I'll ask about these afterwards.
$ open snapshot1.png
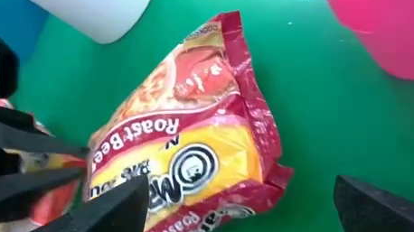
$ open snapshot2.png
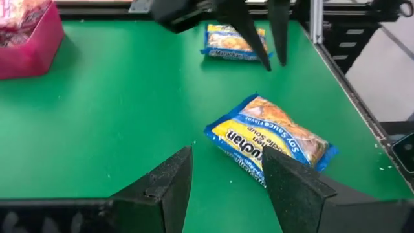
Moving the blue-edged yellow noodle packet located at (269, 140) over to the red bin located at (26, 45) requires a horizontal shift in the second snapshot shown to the left.
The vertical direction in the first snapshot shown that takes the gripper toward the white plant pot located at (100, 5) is up.
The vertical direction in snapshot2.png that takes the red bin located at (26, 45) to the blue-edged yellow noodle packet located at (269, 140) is down.
